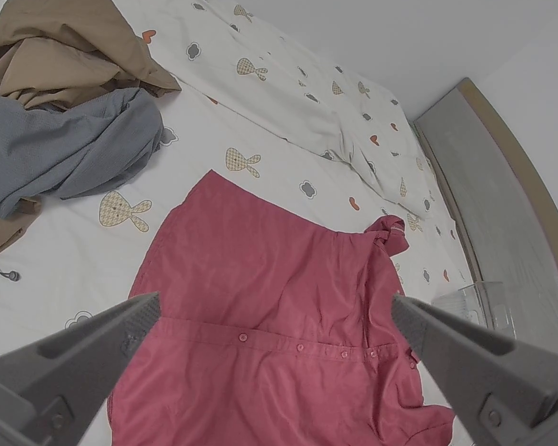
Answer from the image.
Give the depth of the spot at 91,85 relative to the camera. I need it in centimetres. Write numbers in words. Twenty-six centimetres
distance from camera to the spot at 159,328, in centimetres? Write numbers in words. Thirty centimetres
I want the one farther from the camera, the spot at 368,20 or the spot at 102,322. The spot at 368,20
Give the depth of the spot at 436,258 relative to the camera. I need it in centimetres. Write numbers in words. Seventy-seven centimetres
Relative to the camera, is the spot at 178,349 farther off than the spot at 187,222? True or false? False
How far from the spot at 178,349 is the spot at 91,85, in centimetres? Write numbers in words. Thirty-eight centimetres
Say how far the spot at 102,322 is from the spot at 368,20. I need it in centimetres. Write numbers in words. One hundred fifteen centimetres
